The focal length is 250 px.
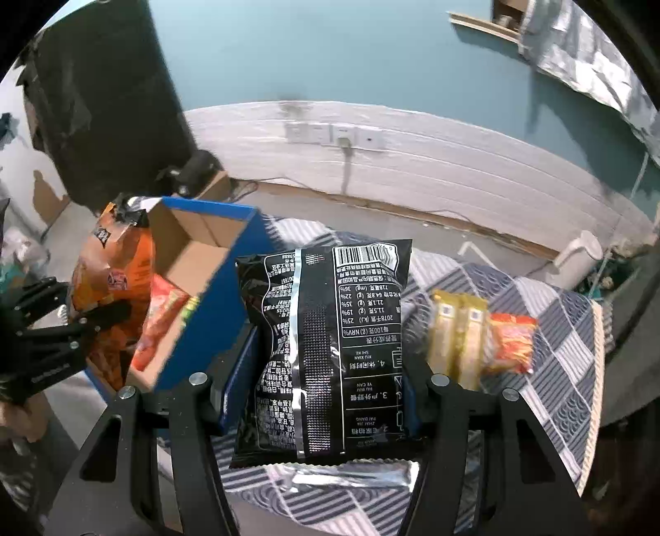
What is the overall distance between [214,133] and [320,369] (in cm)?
111.7

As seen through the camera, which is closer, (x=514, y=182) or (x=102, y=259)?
(x=102, y=259)

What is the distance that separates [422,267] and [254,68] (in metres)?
0.789

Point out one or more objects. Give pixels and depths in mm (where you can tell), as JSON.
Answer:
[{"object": "white kettle", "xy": [578, 258]}, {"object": "black snack bag", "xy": [330, 351], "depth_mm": 88}, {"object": "silver wrapper", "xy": [351, 474], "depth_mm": 218}, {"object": "box", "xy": [219, 305], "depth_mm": 274}, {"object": "small red-orange packet", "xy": [510, 342], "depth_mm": 255}, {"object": "orange bag", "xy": [111, 280], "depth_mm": 137}]

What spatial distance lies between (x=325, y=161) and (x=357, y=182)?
5.52 inches

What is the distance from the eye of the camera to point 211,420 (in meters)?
0.060

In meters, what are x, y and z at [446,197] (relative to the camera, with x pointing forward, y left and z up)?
(0.785, -0.444, 0.244)

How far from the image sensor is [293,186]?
102.9cm

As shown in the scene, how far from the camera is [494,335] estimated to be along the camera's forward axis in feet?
0.929

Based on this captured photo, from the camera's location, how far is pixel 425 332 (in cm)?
31.9

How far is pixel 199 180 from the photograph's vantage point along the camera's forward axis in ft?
3.130

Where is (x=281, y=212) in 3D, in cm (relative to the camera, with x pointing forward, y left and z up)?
(101.4, 15.2, 22.1)

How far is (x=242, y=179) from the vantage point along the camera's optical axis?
1100 millimetres

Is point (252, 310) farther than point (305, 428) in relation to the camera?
Yes

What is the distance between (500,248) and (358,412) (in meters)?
0.989

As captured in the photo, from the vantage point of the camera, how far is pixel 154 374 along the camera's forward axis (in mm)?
302

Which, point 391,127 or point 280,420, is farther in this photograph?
point 391,127

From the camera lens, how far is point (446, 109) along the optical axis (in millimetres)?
543
